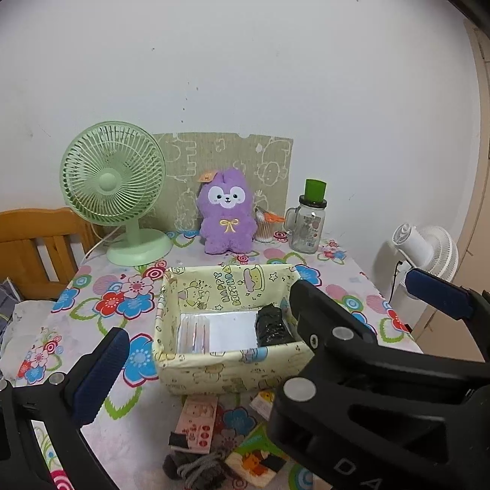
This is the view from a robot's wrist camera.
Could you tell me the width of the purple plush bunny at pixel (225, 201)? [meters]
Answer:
about 0.125 m
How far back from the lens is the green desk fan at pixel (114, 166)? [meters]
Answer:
about 0.359 m
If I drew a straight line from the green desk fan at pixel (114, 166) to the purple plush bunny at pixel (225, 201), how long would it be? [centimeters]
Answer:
about 27.9 cm
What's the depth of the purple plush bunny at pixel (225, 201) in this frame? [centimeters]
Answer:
about 55.0 cm
